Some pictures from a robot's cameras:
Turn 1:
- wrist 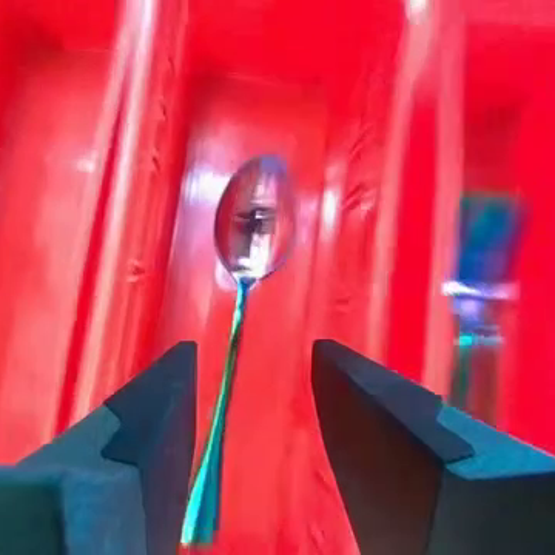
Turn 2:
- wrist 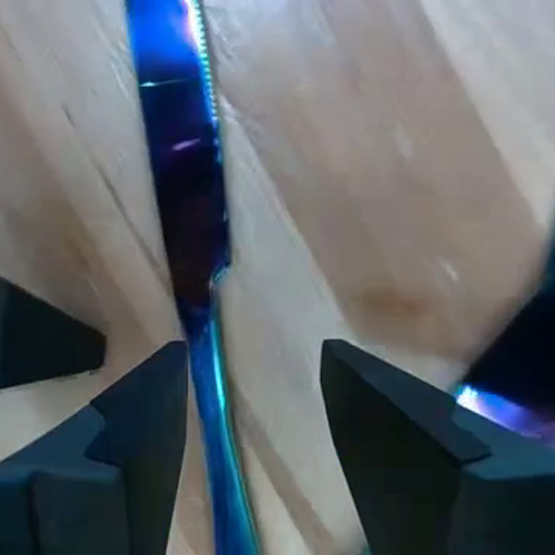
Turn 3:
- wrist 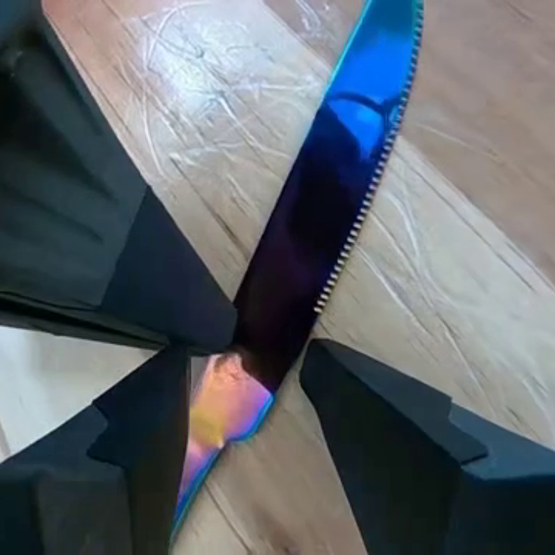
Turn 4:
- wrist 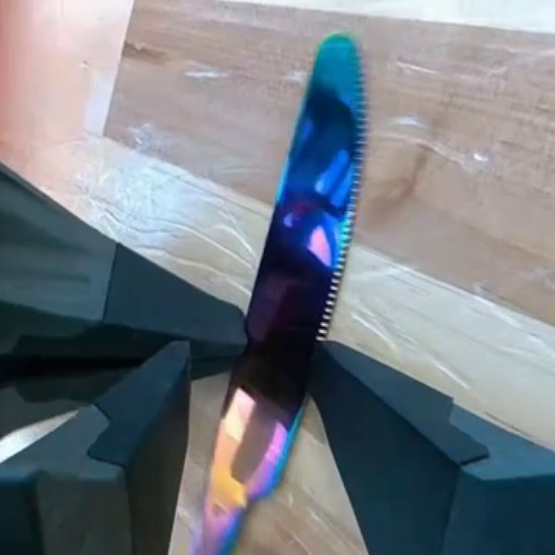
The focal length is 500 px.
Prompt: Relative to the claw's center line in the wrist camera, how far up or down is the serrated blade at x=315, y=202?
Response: 3.2 cm up

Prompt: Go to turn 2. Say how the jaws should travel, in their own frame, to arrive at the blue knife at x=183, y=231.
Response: 1.8 cm left, 2.2 cm up, 3.0 cm forward

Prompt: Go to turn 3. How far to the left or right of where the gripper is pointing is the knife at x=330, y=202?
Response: 1.4 cm right

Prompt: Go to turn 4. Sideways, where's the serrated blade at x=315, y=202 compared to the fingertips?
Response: 1.2 cm right

